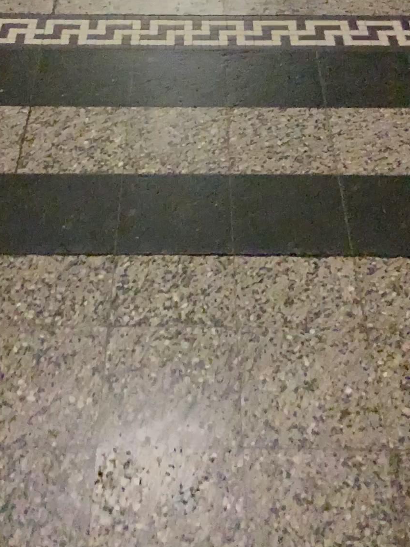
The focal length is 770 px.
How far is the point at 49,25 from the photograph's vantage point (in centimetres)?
173

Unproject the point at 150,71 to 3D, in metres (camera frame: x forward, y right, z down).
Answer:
(1.62, -0.12, -0.43)

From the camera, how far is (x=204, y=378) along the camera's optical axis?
3.74ft

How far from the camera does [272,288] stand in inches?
49.2

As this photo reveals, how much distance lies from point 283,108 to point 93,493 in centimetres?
88

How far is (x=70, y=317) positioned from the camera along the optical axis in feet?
3.96

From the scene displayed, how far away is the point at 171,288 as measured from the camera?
125 cm

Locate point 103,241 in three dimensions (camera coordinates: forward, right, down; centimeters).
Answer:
(130, -17, -5)

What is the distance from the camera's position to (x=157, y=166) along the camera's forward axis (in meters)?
1.43

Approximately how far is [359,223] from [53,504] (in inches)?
27.2

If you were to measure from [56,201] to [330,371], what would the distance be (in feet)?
1.87

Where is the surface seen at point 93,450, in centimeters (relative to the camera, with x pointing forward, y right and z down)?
(106, -15, 24)

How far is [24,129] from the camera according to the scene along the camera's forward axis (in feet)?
4.90

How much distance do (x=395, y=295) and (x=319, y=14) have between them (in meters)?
0.84

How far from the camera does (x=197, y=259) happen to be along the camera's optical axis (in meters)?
1.28

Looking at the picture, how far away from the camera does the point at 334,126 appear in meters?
1.52
